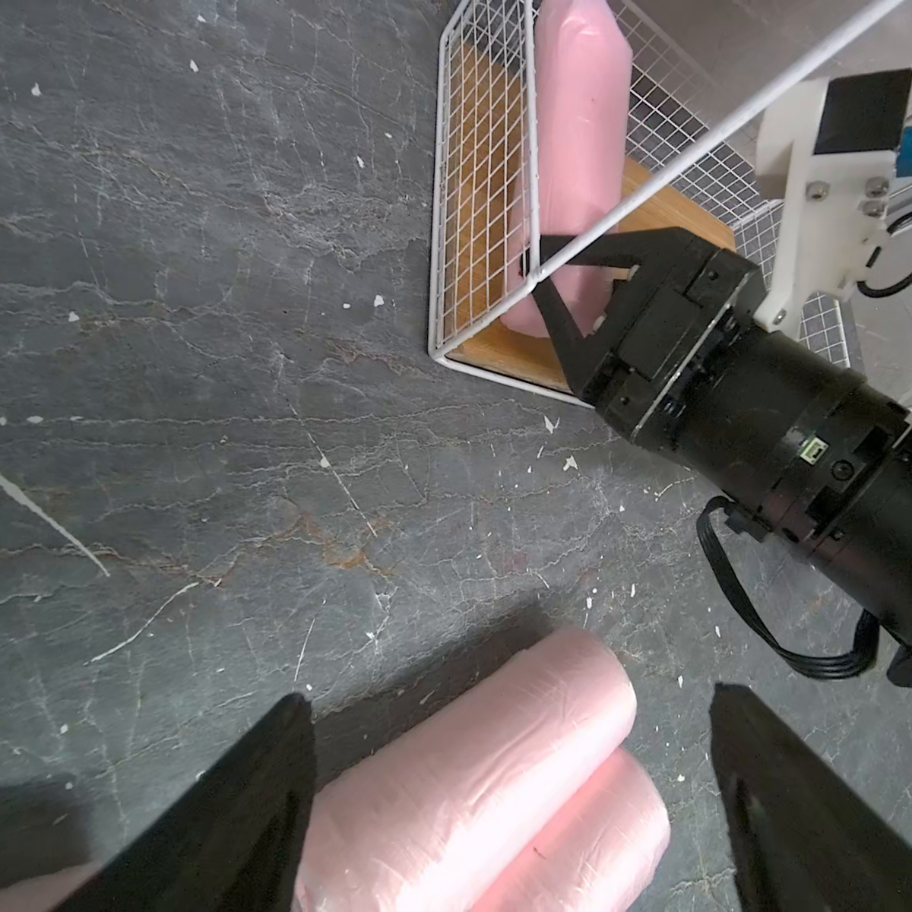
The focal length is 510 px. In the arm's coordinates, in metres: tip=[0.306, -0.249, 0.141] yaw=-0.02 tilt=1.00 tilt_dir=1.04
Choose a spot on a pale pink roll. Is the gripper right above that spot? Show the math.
Pale pink roll: pixel (434, 812)
Where the gripper would land: (310, 683)
Gap right in the picture: about 0.030 m
Gap up in the picture: about -0.034 m
Picture right, in the arm's axes = (cos(yaw), sin(yaw)) = (cos(-0.02), sin(-0.02)) = (1.000, -0.020)
Picture up, in the arm's axes = (-sin(yaw), cos(yaw)) = (0.020, 1.000)
Move = gap right * picture right + gap up * picture up = 0.030 * (1.000, -0.020) + (-0.034) * (0.020, 1.000) = (0.029, -0.035) m
Goal = tip + move = (0.306, -0.249) + (0.029, -0.035) = (0.335, -0.284) m
Length of the move = sqrt(0.029^2 + (-0.035)^2) = 0.045 m
Lined up (within 0.02 m)? 0.045 >= 0.02, so no
